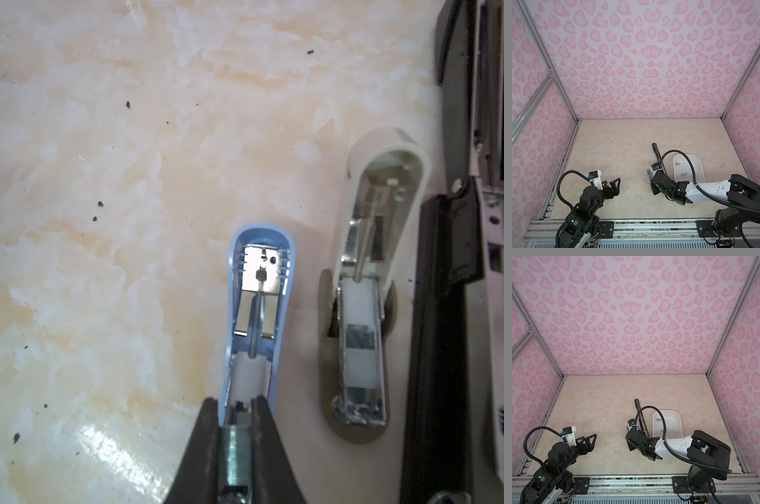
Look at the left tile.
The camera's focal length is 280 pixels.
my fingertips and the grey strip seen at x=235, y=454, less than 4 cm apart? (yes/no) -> yes
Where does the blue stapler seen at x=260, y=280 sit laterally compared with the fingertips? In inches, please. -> right 0.5 in
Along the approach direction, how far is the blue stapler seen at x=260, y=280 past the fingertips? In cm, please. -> 3.7 cm
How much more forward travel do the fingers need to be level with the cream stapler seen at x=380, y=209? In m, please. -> 0.035 m
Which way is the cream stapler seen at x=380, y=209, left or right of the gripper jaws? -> right
